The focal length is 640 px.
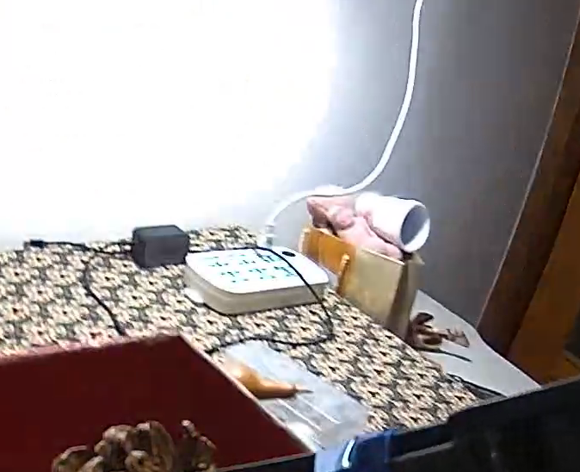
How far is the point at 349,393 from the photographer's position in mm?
594

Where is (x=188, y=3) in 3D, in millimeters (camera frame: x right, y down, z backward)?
(-110, -286, -744)

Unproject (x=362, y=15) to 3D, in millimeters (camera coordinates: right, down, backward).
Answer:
(121, -340, -944)

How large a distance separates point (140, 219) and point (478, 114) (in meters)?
0.768

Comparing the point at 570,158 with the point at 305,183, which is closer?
the point at 305,183

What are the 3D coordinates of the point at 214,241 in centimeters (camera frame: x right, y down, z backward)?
(-10.0, 0.7, -85.8)

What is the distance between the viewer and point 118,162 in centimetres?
76.4

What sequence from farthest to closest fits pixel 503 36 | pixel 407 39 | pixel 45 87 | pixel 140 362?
pixel 503 36 → pixel 407 39 → pixel 45 87 → pixel 140 362

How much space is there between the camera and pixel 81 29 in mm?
667

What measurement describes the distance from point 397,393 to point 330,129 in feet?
1.589

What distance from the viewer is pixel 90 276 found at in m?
0.681

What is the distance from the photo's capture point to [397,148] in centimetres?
112.7

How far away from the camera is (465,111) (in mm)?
1230

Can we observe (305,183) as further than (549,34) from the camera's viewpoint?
No

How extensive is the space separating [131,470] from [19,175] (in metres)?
0.614

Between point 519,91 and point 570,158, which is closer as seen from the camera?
point 519,91

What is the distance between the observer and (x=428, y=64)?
1.100m

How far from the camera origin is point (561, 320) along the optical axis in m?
1.590

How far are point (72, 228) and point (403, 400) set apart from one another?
0.435 meters

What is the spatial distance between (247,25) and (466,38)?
51.8 cm

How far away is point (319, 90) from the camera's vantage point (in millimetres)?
942

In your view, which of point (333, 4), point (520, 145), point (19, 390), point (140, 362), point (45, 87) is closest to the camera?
point (19, 390)

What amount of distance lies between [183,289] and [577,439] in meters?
0.653
